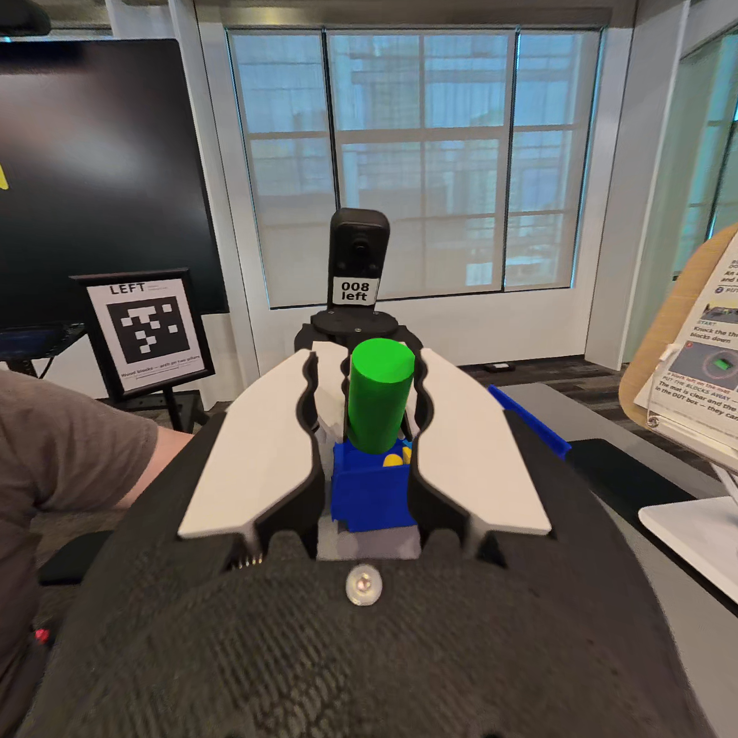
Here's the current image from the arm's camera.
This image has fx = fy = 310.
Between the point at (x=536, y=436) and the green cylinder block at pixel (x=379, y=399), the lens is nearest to the point at (x=536, y=436).
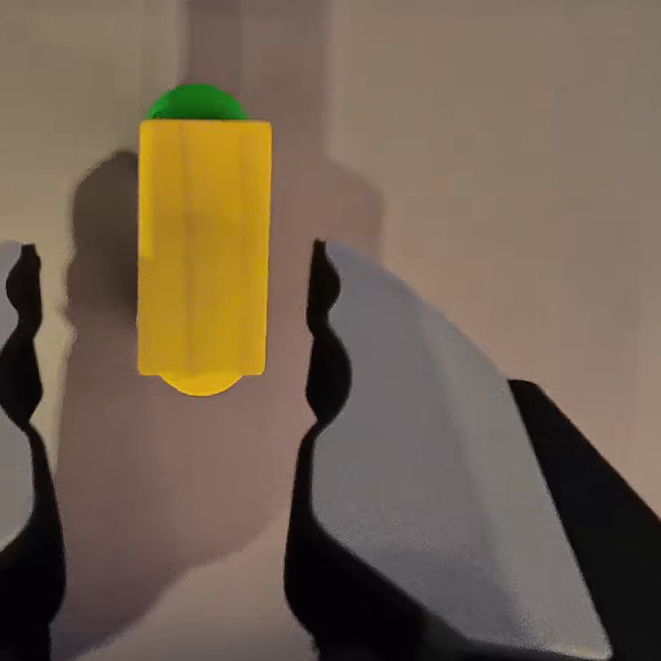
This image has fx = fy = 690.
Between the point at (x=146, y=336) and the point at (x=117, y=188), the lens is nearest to the point at (x=146, y=336).
